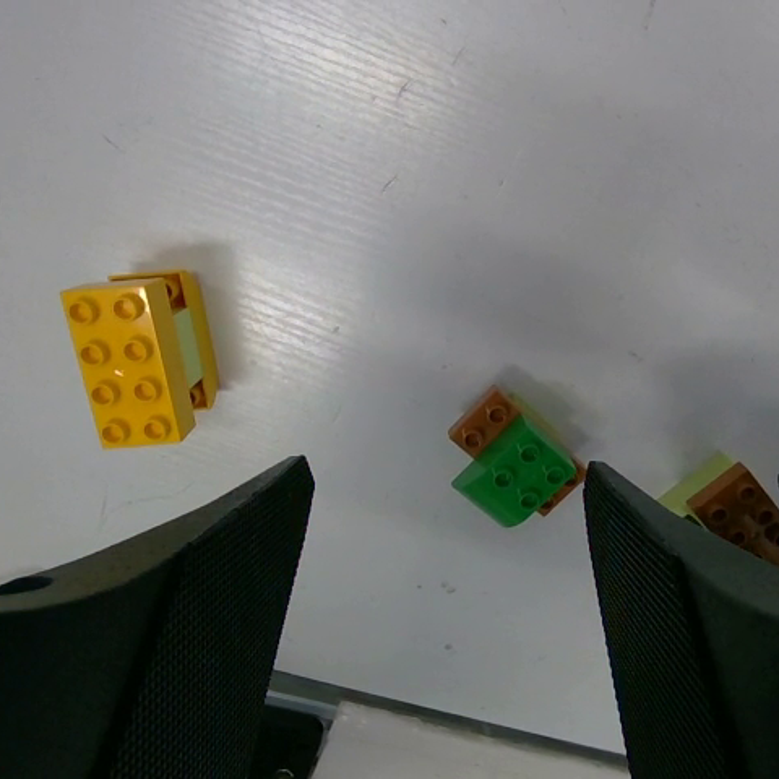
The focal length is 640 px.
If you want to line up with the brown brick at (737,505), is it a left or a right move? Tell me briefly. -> Right.
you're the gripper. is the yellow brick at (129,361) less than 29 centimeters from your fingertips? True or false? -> true
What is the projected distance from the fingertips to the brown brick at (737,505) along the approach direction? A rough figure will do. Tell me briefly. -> Approx. 7 centimeters.
